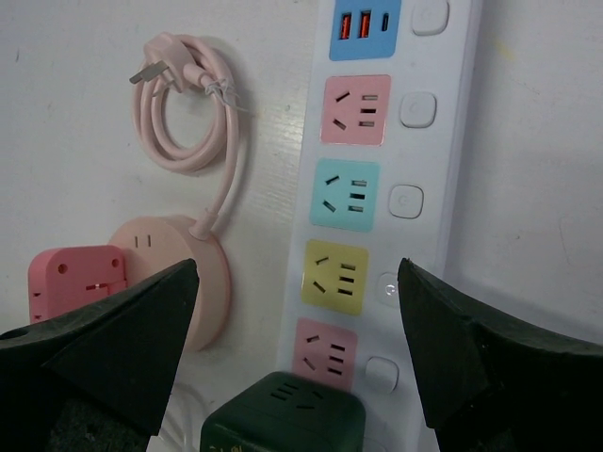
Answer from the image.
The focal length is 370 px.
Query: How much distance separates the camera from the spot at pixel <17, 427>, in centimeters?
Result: It's 6 cm away.
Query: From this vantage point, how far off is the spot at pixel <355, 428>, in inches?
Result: 7 in from the camera.
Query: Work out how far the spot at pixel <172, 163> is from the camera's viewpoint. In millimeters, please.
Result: It's roughly 266 mm from the lens.
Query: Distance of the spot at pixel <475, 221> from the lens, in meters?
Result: It's about 0.19 m away.
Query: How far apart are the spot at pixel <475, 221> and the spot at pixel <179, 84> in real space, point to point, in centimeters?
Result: ~21 cm
